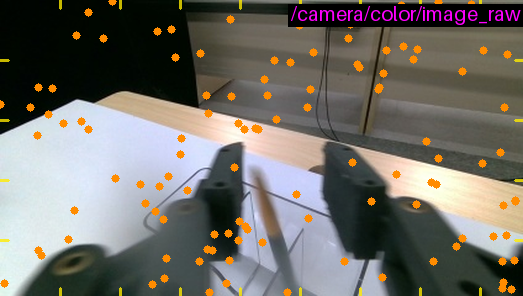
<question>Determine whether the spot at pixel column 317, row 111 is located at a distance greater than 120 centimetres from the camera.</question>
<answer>yes</answer>
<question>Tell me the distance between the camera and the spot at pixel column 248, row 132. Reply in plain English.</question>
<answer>Around 46.1 centimetres.</answer>
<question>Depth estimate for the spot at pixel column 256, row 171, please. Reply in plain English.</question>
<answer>34.8 centimetres from the camera.</answer>
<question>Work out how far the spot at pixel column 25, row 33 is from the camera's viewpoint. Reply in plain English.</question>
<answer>106.5 centimetres or so.</answer>
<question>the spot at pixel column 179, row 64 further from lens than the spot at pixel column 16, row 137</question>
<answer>yes</answer>
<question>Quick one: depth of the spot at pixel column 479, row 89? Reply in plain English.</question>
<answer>Its depth is about 115.4 centimetres.</answer>
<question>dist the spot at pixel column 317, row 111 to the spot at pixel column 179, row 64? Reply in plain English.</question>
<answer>approx 84.3 centimetres</answer>
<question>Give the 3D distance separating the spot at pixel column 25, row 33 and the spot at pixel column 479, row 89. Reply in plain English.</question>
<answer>Estimated: 190.2 centimetres.</answer>
